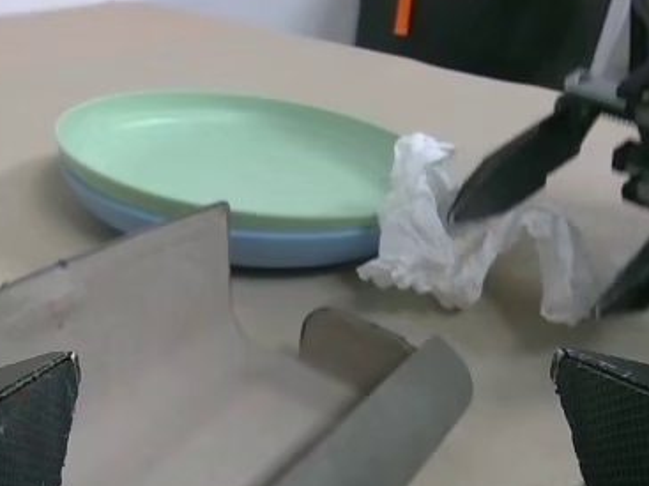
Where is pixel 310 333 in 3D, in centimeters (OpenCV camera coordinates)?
(-0.5, 3.0, 23.0)

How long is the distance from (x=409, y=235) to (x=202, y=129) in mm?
186

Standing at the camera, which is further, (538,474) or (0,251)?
(0,251)

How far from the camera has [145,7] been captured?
2.900 feet

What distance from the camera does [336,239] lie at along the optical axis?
0.283m

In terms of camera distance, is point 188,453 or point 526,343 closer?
point 188,453

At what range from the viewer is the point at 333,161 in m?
0.404

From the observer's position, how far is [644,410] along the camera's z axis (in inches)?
3.19

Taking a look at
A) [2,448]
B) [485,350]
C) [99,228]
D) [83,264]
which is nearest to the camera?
[2,448]

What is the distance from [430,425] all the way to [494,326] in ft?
0.331

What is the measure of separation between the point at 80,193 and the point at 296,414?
14.4cm

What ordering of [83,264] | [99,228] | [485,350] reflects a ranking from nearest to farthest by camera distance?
[83,264] → [485,350] → [99,228]

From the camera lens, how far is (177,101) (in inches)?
16.50

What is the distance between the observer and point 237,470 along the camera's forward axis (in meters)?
0.189

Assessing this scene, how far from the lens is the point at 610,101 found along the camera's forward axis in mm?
286

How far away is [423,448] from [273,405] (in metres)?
0.053

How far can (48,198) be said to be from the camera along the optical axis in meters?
0.337

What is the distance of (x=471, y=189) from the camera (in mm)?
291

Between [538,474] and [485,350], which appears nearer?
[538,474]

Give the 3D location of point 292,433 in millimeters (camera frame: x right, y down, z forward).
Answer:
(-10, 58, 206)

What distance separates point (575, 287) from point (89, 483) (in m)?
0.181

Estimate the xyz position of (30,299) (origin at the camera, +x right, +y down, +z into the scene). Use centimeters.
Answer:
(-7.5, 1.4, 17.2)

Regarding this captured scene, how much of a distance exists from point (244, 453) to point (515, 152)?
0.173 m
